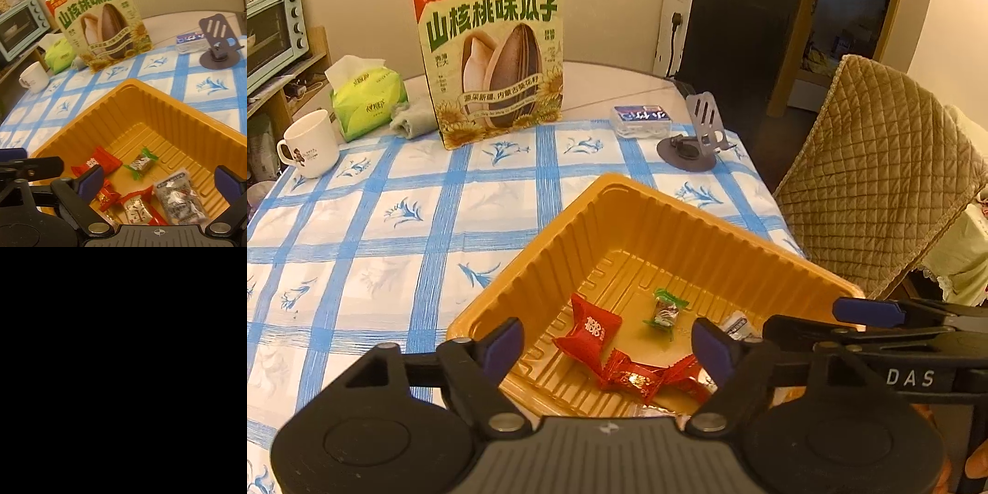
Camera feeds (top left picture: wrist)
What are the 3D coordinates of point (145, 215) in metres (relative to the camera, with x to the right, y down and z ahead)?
(0.020, 0.098, 0.204)

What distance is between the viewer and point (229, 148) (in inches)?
7.46

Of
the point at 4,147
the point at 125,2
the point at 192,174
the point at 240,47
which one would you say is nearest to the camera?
the point at 192,174

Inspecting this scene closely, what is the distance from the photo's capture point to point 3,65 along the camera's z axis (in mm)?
1155

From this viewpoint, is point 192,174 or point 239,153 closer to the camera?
point 239,153

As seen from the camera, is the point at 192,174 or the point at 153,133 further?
the point at 153,133

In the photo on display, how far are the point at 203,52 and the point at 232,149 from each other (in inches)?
12.19

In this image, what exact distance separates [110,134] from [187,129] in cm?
13.8

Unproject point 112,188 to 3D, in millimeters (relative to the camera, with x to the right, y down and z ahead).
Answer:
(-17, 91, 283)

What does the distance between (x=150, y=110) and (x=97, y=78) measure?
11.12 inches

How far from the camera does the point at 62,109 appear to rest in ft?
1.66

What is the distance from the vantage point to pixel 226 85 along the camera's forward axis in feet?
1.05

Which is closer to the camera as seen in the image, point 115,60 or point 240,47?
point 240,47

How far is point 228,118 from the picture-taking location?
0.896ft

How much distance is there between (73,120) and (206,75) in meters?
0.26

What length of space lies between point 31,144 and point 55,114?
0.324 ft

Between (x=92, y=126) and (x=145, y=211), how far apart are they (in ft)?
0.54

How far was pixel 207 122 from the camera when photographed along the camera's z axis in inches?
8.17

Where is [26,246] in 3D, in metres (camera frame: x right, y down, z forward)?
(-0.030, 0.035, 0.048)

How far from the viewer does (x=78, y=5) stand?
17.39 inches

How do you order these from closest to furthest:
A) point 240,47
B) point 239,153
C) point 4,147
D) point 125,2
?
point 239,153 → point 240,47 → point 125,2 → point 4,147

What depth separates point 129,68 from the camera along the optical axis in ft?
1.67

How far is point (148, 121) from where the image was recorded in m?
0.33
